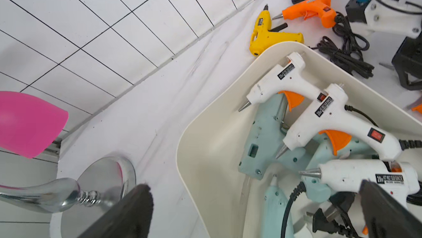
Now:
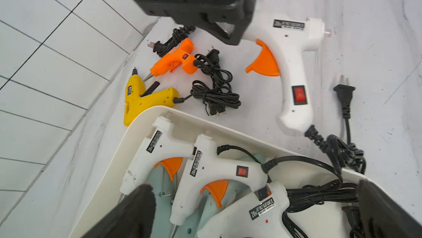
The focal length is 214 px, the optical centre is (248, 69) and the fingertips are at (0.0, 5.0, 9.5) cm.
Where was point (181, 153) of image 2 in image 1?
[306, 92]
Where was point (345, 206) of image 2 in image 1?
out of view
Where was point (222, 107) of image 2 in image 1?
[350, 70]
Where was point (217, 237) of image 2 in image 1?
[340, 178]
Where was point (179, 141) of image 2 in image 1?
[306, 81]
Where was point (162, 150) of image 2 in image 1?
[290, 82]
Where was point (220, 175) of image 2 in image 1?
[348, 128]
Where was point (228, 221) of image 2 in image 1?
[353, 171]
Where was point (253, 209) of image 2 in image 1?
[380, 175]
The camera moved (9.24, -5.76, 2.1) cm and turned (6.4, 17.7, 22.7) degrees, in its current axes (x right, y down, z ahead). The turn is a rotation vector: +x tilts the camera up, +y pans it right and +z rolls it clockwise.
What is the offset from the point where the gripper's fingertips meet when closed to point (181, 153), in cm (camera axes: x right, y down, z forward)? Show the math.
Match in image 1: (306, 92)
Lens distortion: small
With the camera's turn undone = (306, 92) rotated by (-6.4, -17.7, -22.7) degrees = (249, 104)
Disparity in x = 249 - 181 = 68 px
Pixels from centre = 249 - 248 = 1 px
Depth = (focal length · move right - pixels from centre · move ahead) / disparity = (214 · 9.24 - 1 · 2.1) / 68 = (1977.36 - 2.1) / 68 = 1975.26 / 68 = 29.0 cm
Right of the camera ≈ -9.1 cm
Down from the camera ≈ 10.7 cm
Offset = (right, down, depth) - fingertips = (-9.1, 10.7, 29.0) - (0.0, 5.0, 9.5) = (-9.1, 5.7, 19.5) cm
Between the fingers? no
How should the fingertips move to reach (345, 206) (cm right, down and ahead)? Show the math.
Match in image 1: out of view, so can't triangulate
Depth by eye ≈ 23.7 cm
Right of the camera ≈ 10.7 cm
Down from the camera ≈ 14.1 cm
Offset = (right, down, depth) - fingertips = (10.7, 14.1, 23.7) - (0.0, 5.0, 9.5) = (10.7, 9.1, 14.2) cm
Between the fingers? no
